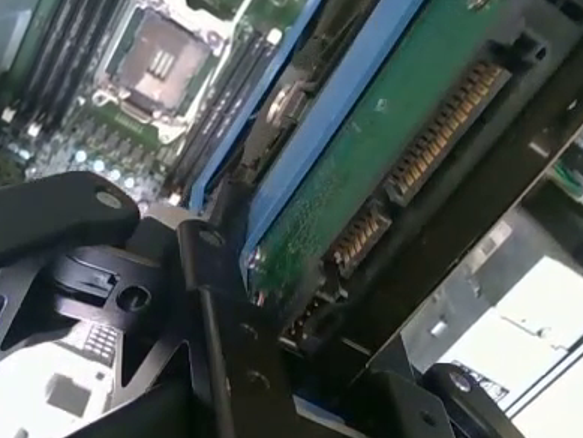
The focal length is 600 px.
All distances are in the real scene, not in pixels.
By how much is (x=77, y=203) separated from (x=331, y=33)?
0.08m

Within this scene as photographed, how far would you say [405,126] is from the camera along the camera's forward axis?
10.0cm

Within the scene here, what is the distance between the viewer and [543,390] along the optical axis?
395mm

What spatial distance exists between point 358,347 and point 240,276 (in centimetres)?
2.5

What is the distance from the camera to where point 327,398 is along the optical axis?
11.1cm

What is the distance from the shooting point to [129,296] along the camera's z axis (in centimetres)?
10.8

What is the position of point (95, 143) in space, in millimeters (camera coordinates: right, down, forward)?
(-155, -59, 462)

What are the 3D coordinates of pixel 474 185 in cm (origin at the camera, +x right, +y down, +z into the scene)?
(2.8, -0.5, 9.4)

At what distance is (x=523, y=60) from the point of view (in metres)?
0.09

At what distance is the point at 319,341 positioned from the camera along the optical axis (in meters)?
0.11

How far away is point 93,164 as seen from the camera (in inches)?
18.44

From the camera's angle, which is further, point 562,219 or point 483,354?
point 562,219

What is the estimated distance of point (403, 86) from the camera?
0.348 ft

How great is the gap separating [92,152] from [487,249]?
0.30 metres

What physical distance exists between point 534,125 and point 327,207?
0.126ft

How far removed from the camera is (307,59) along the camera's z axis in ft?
0.52

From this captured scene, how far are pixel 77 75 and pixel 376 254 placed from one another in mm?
398

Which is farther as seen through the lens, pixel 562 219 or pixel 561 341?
pixel 562 219

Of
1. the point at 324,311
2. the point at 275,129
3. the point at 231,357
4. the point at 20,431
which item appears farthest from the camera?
the point at 20,431

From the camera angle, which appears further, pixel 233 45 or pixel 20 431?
pixel 20 431

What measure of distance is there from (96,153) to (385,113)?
1.306ft

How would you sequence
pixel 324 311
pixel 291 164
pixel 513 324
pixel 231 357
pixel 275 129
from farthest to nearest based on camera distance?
pixel 513 324 → pixel 275 129 → pixel 291 164 → pixel 324 311 → pixel 231 357

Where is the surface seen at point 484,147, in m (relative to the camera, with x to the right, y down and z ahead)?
(0.029, -0.011, 0.091)
